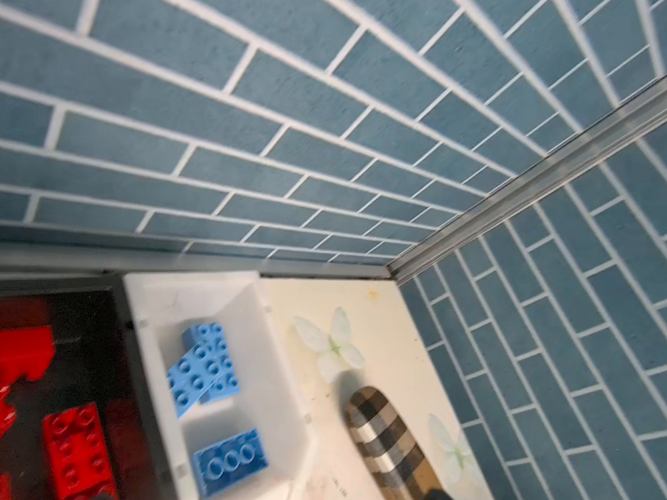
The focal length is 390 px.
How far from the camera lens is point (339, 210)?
47.4 cm

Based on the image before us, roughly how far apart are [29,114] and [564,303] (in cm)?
63.8

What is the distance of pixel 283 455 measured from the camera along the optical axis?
300mm

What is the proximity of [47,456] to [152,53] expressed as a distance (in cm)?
23.8

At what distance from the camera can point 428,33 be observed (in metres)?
0.303

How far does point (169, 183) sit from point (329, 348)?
0.874 feet

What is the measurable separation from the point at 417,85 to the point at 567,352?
0.431 meters

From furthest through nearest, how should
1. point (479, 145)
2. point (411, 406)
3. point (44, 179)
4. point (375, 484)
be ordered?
point (411, 406) > point (479, 145) > point (375, 484) > point (44, 179)

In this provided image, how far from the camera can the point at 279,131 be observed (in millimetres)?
317

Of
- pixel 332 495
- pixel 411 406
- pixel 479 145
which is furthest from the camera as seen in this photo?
pixel 411 406

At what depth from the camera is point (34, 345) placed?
0.218 meters

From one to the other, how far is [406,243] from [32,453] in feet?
1.830

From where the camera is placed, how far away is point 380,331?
1.873 ft

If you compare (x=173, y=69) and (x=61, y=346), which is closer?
(x=173, y=69)

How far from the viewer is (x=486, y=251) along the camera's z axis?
657 millimetres

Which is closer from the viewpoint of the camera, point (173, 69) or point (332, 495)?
point (173, 69)

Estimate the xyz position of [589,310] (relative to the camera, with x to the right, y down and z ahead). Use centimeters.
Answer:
(32.8, 7.8, 57.6)

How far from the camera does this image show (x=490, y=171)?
556mm

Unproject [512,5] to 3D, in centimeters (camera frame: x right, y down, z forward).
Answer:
(12.4, -16.4, 31.9)

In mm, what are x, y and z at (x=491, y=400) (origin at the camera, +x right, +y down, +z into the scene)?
(235, 219, 637)

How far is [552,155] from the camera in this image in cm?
58.7

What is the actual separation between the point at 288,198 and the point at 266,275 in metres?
0.120

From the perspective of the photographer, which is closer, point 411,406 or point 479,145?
point 479,145
